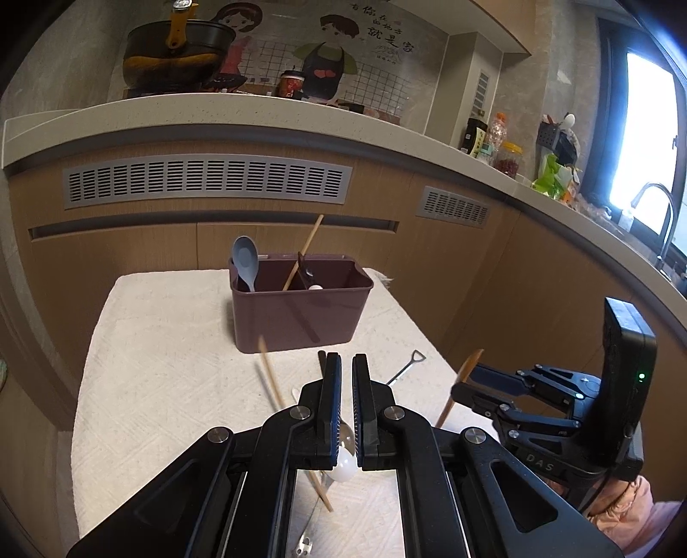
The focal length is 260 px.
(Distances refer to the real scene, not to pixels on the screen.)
Between the point at (322,478) and the point at (355,136), the distance is 0.517 m.
Between the point at (381,253) and the point at (535,233), the distance is 0.492 m.
Between the point at (466,182) and the point at (168,204), the distance is 0.689 m.
